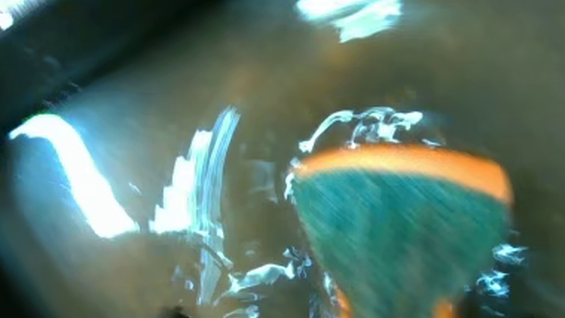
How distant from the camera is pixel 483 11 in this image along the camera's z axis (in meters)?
0.129

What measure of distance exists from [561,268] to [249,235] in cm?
9.4

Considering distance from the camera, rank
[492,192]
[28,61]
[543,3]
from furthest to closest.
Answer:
[28,61], [543,3], [492,192]

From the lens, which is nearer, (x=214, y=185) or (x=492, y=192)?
(x=492, y=192)

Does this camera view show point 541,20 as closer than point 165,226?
Yes

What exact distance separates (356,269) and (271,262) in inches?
1.70

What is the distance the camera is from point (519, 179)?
0.131 m

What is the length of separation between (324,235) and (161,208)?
63 millimetres

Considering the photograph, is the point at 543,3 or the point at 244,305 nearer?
the point at 543,3

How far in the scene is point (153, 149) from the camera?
154 millimetres

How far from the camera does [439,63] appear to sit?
0.437ft

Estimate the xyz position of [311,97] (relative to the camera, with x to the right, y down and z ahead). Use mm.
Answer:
(9, -18, 142)

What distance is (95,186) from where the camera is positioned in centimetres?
15.9

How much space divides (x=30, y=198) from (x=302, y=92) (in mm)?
93

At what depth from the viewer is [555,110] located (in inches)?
5.00

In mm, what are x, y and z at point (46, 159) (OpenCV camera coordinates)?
(-72, 0, 162)

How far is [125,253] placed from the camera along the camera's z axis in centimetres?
15.9

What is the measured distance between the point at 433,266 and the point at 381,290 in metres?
0.013

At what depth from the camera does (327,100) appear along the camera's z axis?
0.462ft

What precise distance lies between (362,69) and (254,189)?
1.88 inches

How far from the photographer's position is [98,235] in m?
0.160

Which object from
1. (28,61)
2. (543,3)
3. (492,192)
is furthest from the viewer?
(28,61)

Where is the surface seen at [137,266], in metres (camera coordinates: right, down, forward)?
(-0.044, 0.034, 0.158)
